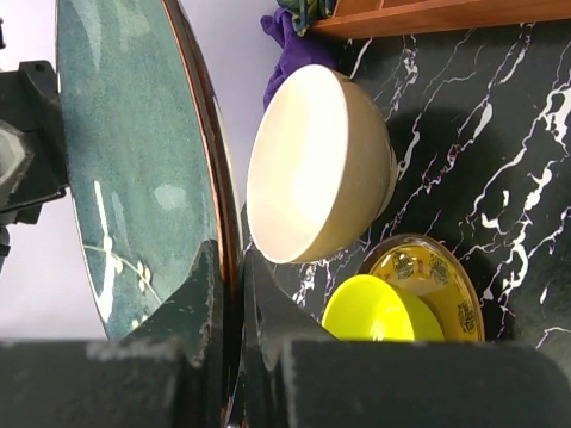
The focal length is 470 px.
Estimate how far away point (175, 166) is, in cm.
18.3
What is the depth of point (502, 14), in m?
0.321
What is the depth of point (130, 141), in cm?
21.5
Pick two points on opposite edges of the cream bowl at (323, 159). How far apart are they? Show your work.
Real size ~ 16.5 cm
Edge pixels: (321, 66), (321, 258)
Apparent size = 258 - 66 = 192 px
